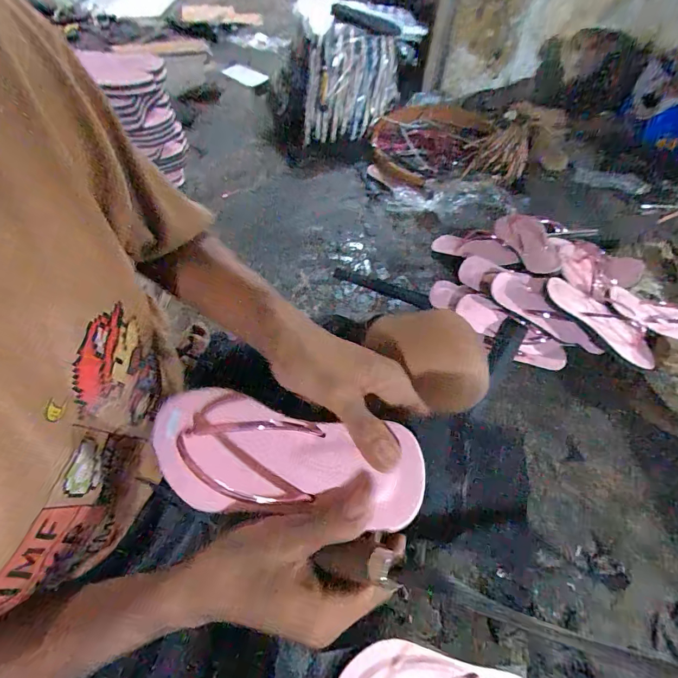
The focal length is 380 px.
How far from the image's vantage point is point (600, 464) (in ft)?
2.27

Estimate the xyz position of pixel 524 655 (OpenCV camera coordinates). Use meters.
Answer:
(0.259, 0.443, 0.530)

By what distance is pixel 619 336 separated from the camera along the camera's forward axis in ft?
2.32

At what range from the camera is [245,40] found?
187.1 centimetres

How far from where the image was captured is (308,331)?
11.25 inches

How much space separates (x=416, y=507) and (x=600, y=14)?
1.64m

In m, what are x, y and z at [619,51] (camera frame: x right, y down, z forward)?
(0.935, -0.960, 1.263)

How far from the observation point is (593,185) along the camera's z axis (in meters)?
1.28

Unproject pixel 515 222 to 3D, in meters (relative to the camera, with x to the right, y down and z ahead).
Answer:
(0.444, -0.293, 0.955)

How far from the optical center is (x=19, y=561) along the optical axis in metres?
0.25

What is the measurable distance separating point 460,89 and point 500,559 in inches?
64.15

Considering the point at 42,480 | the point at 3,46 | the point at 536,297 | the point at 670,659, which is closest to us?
the point at 3,46

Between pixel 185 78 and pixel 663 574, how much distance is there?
2.06 meters

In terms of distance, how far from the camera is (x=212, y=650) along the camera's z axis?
39.2cm

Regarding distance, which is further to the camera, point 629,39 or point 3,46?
point 629,39

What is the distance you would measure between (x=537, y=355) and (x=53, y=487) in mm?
810

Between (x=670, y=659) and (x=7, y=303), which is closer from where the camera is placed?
(x=7, y=303)

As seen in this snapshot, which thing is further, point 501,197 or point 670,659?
point 501,197

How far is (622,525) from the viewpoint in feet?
2.08

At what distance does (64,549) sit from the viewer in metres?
0.28

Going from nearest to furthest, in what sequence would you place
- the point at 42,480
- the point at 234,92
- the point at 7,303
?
the point at 7,303 → the point at 42,480 → the point at 234,92

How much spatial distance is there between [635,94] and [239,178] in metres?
1.40

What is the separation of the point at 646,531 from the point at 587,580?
141 mm
